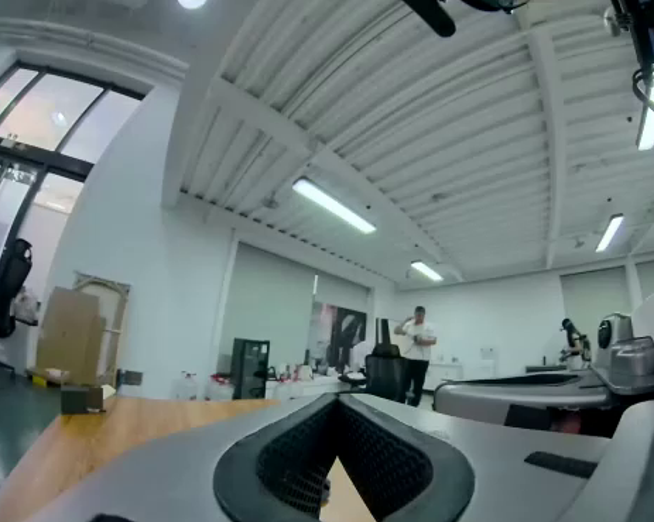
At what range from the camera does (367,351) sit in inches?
172.02

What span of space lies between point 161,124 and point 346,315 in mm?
4866

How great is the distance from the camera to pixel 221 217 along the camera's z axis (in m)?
3.085

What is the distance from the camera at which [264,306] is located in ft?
11.032

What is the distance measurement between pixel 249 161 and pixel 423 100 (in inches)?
70.23

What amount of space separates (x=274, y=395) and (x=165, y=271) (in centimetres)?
220.9

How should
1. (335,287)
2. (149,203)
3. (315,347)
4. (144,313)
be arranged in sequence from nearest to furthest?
(144,313) < (149,203) < (315,347) < (335,287)

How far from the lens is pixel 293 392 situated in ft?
8.864

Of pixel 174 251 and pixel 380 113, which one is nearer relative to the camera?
pixel 380 113

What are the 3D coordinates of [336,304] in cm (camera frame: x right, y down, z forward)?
(21.2, 92.0, 449.7)

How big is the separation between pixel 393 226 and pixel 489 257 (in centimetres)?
212.8

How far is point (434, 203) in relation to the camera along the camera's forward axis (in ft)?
8.382

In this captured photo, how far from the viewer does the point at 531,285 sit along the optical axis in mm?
3343

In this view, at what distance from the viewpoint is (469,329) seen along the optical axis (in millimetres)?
3917

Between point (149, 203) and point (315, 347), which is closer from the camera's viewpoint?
point (149, 203)

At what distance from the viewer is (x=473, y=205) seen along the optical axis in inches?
94.55

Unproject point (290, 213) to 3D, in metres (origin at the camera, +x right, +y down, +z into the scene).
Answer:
(-0.547, -0.715, 3.186)

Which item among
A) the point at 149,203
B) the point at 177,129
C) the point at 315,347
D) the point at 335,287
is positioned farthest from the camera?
the point at 335,287

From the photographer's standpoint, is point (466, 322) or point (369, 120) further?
point (466, 322)

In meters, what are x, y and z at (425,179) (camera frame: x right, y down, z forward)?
(1.088, -0.928, 2.225)

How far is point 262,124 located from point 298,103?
13.81 inches

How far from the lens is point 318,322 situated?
405.1 centimetres

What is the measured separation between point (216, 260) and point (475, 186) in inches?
137.60
